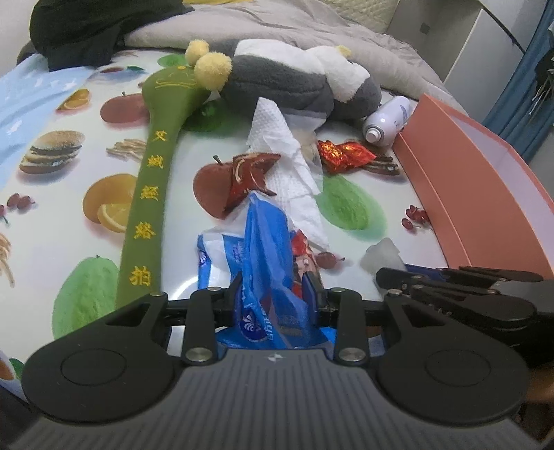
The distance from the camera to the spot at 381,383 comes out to 4.7 centimeters.
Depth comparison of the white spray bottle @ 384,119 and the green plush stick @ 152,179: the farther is the white spray bottle.
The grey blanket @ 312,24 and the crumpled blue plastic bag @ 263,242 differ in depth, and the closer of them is the crumpled blue plastic bag.
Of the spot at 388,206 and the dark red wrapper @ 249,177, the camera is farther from the spot at 388,206.
